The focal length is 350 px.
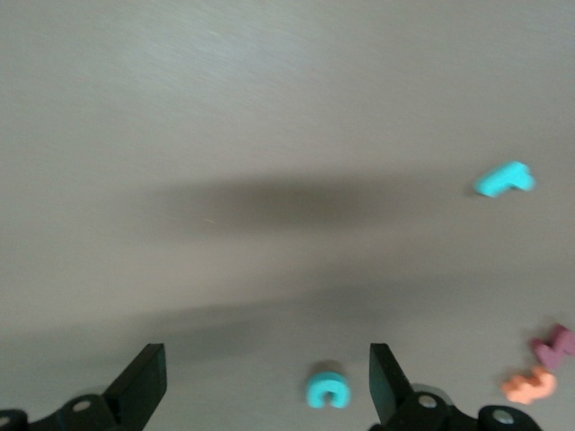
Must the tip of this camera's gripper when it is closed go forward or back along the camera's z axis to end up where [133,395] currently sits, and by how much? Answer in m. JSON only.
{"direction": "back", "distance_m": 0.045}

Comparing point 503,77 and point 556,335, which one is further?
point 556,335

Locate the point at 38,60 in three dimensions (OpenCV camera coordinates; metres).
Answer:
(-0.119, -0.075, 0.163)

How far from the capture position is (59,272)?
190 mm

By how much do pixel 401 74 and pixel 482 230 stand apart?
0.100 m

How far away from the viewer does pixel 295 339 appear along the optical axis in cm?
21.0

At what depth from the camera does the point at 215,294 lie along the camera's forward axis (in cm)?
19.9

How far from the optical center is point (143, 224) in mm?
186

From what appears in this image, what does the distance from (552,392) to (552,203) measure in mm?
134

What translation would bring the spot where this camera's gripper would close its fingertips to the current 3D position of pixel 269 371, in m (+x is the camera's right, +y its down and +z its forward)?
(-0.003, 0.032, 0.051)

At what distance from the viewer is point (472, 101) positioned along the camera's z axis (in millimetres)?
180

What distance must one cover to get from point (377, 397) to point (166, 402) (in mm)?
145

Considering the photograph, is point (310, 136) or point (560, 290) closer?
point (310, 136)

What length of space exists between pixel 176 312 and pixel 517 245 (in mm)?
203

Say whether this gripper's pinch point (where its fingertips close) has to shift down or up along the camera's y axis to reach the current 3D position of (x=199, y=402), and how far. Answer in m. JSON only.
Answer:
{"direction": "down", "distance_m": 0.053}

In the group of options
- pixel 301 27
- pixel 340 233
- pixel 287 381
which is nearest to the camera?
pixel 301 27

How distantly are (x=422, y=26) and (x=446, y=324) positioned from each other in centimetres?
16.9

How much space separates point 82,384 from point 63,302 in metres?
0.055

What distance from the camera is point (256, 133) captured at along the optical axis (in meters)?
0.178

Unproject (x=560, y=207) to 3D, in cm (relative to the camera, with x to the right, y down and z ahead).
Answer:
(15.6, -0.7, 19.9)

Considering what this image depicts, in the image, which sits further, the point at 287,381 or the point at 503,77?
the point at 287,381

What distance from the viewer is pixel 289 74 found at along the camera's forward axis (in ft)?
0.562

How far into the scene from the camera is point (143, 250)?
0.190 meters

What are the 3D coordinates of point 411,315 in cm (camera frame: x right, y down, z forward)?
(7.4, 5.9, 21.1)

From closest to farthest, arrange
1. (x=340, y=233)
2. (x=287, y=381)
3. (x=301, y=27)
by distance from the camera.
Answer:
(x=301, y=27) → (x=340, y=233) → (x=287, y=381)

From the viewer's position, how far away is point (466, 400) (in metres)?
0.231

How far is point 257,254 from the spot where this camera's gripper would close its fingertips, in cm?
5.3
